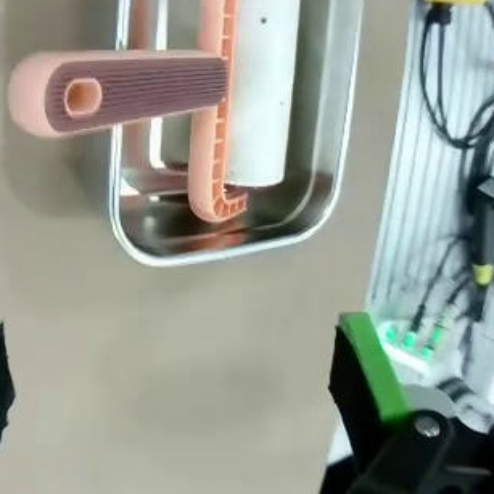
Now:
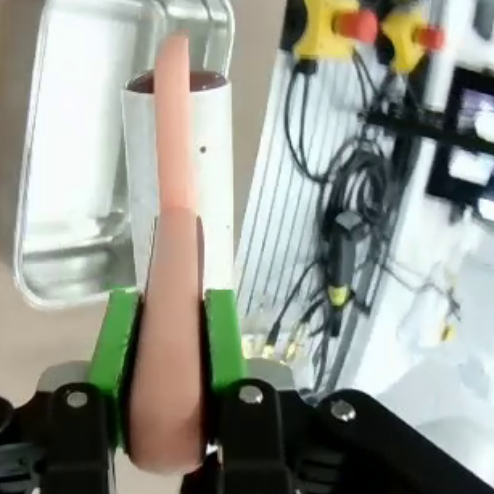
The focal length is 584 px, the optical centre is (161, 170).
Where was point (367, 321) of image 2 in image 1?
out of view
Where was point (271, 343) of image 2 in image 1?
[414, 329]
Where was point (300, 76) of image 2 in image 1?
[433, 26]
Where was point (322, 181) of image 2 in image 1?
[463, 145]
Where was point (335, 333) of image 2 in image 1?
[479, 318]
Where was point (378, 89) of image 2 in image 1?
out of view
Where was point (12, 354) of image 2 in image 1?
[115, 336]
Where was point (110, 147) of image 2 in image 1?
hidden
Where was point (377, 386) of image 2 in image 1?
out of view
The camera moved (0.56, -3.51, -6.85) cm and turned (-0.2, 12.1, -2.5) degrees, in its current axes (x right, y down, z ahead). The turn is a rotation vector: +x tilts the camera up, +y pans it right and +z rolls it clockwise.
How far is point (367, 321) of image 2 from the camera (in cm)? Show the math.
In image 1: out of view, so can't triangulate
Depth by eye ≈ 101.1 cm
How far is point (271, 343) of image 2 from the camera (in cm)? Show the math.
In image 1: (414, 329)
Lens distortion: too large to triangulate
Depth by eye ≈ 77.2 cm
